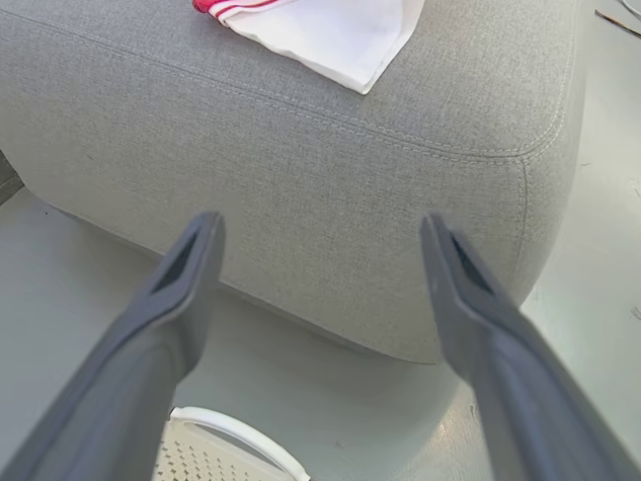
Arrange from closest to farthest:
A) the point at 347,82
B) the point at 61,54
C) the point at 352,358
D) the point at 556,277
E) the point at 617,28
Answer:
the point at 347,82 → the point at 61,54 → the point at 352,358 → the point at 556,277 → the point at 617,28

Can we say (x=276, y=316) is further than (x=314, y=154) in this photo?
Yes

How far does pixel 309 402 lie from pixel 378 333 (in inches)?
5.76

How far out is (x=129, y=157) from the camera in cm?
40.2

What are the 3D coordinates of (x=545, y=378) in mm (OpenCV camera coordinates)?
(30, 19, 69)

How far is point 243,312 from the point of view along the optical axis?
0.589 metres

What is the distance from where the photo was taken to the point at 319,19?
0.354 m

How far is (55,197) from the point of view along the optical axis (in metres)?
0.509

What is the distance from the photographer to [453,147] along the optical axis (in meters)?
0.324

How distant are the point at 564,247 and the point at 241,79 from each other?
1.808 feet

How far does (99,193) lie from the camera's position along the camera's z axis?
0.458m

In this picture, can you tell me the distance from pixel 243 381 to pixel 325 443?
107 millimetres

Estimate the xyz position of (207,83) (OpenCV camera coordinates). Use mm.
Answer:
(-83, -115, 350)

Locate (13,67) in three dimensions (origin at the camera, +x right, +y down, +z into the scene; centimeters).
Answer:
(-26.5, -15.0, 40.3)

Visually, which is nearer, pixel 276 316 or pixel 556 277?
pixel 276 316

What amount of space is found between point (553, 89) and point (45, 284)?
58.0 centimetres

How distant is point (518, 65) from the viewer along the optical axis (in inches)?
14.11

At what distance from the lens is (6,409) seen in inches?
19.61

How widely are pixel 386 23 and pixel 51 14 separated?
0.274 metres

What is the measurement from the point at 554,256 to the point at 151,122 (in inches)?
22.36

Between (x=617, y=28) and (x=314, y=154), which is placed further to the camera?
(x=617, y=28)

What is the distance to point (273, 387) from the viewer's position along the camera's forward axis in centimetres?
54.1

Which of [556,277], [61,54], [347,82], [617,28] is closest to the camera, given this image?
[347,82]
